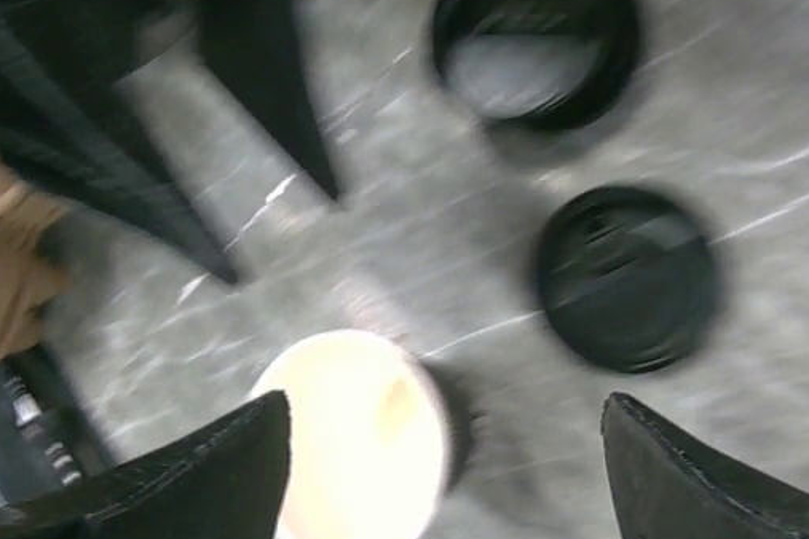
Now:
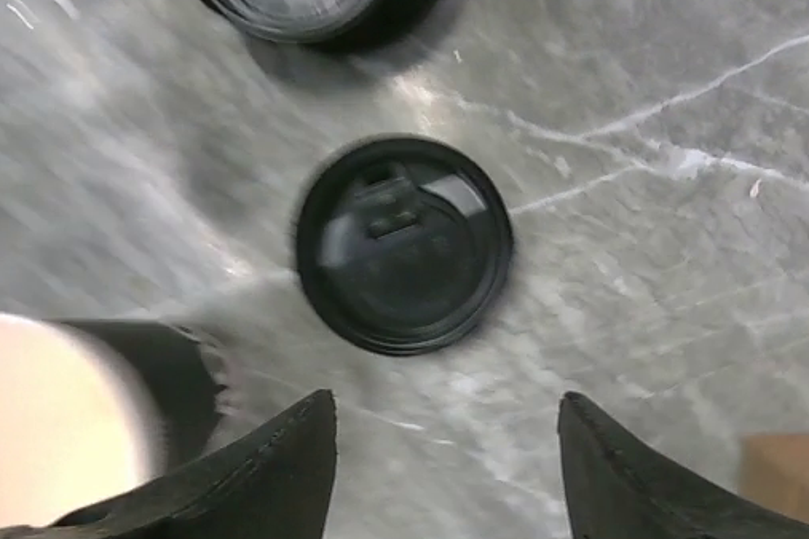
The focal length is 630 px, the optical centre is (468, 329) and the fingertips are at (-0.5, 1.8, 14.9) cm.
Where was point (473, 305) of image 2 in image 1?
[687, 327]
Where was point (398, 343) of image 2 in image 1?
[626, 367]
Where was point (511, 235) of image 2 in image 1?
[719, 260]
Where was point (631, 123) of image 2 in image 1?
out of view
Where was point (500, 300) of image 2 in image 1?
[715, 320]
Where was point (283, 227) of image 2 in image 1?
[524, 276]
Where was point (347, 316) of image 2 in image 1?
[583, 346]
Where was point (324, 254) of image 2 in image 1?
[558, 295]
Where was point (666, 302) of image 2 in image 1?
out of view
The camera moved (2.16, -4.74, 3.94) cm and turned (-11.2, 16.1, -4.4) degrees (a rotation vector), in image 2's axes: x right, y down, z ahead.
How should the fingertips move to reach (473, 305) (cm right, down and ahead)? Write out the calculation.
Same point in image 1: (687, 327)
Lens distortion: small
Corrected for the turn = (687, 327) rotated by (11.2, -16.1, 4.4) degrees = (508, 215)
Disparity in y = 215 - 305 = -90 px
Pixels from centre = 215 - 329 = -114 px
Depth = (focal length * move down - pixels from centre * move ahead) / disparity = (630 * (-4.74) - (-114) * 3.94) / (-90) = (-2986.2 - (-449.16)) / (-90) = -2537.04 / (-90) = 28.2 cm
Right of the camera = (x - centre x) * depth / focal length = (473 - 468) * 28.2 / 630 = 0.2 cm
Down from the camera = (y - centre y) * depth / focal length = (305 - 329) * 28.2 / 630 = -1.1 cm
From the fingertips = (right, down, depth) - fingertips = (0.2, -1.1, 28.2) - (-0.5, 1.8, 14.9) = (0.7, -2.9, 13.3) cm
If I closed now, would that point be between the fingertips? no
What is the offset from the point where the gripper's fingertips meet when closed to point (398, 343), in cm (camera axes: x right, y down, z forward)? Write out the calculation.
Same point in image 1: (626, 367)
Lens distortion: small
Corrected for the turn = (626, 367) rotated by (11.2, -16.1, 4.4) degrees = (447, 248)
Disparity in y = 248 - 343 = -95 px
Pixels from centre = 248 - 329 = -81 px
Depth = (focal length * move down - pixels from centre * move ahead) / disparity = (630 * (-4.74) - (-81) * 3.94) / (-95) = (-2986.2 - (-319.14)) / (-95) = -2667.06 / (-95) = 28.1 cm
Right of the camera = (x - centre x) * depth / focal length = (398 - 468) * 28.1 / 630 = -3.1 cm
Down from the camera = (y - centre y) * depth / focal length = (343 - 329) * 28.1 / 630 = 0.6 cm
From the fingertips = (right, down, depth) - fingertips = (-3.1, 0.6, 28.1) - (-0.5, 1.8, 14.9) = (-2.6, -1.2, 13.2) cm
If I closed now, would that point be between the fingertips? no
